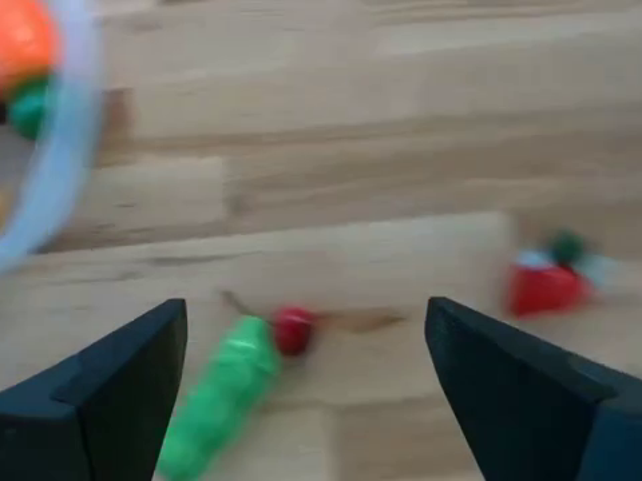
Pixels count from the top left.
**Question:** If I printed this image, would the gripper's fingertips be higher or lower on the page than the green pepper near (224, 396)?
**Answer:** higher

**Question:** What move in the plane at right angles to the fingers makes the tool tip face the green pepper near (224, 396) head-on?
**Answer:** left 29 mm, down 79 mm

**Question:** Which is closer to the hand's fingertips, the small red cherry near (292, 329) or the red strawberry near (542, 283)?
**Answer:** the small red cherry

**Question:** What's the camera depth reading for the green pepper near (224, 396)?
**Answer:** 197 mm

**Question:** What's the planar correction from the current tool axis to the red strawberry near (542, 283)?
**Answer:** right 114 mm, down 30 mm

